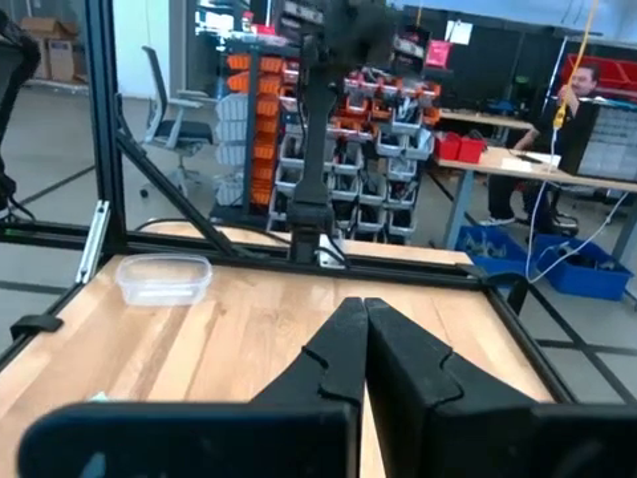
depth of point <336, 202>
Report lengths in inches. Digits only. 92.0
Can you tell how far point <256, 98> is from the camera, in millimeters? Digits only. 2501
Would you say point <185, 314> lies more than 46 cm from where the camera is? yes
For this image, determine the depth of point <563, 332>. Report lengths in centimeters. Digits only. 216.4
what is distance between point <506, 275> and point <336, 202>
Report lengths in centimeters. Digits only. 156.0
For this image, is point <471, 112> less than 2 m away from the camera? no
